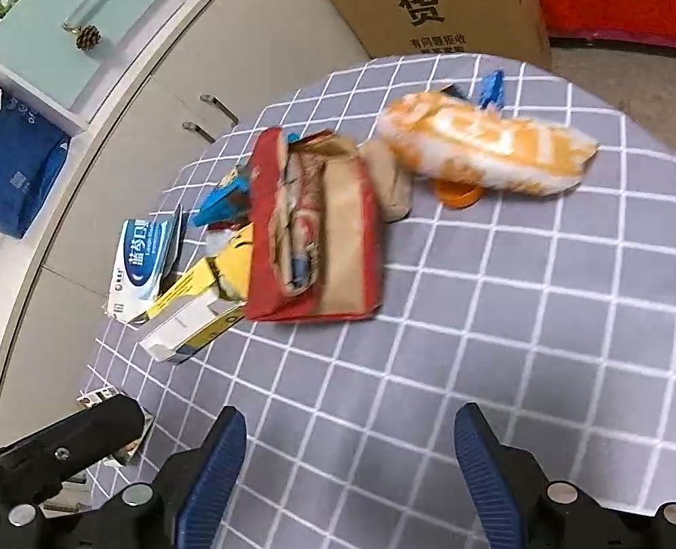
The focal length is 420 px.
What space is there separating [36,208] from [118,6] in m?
0.43

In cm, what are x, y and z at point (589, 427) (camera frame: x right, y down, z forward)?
(12.0, 7.1, 16.3)

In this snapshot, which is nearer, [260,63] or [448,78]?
[448,78]

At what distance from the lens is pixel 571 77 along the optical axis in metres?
1.06

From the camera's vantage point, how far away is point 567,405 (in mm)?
173

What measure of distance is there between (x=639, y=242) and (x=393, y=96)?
0.748 feet

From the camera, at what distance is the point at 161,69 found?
25.62 inches

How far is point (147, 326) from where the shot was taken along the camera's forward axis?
0.977 feet

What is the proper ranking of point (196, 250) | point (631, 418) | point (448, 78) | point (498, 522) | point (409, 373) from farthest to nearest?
point (196, 250)
point (448, 78)
point (409, 373)
point (631, 418)
point (498, 522)

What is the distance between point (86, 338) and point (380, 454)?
62.1cm

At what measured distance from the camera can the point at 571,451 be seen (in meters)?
0.16

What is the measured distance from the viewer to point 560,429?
17.0 centimetres

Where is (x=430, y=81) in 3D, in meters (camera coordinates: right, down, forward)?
(0.075, -0.161, 0.315)

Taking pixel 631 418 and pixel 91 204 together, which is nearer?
pixel 631 418

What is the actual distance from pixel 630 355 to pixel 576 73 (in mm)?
1282

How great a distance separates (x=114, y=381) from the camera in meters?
0.38

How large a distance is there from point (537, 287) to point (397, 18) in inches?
38.18

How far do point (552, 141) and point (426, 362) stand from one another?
0.14 meters

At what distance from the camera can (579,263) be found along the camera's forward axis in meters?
0.20

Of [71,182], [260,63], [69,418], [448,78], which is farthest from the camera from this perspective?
[260,63]

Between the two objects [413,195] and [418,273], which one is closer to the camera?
[418,273]

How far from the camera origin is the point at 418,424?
0.21 metres

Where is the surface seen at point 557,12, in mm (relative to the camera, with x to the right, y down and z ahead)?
(655, -822, 964)
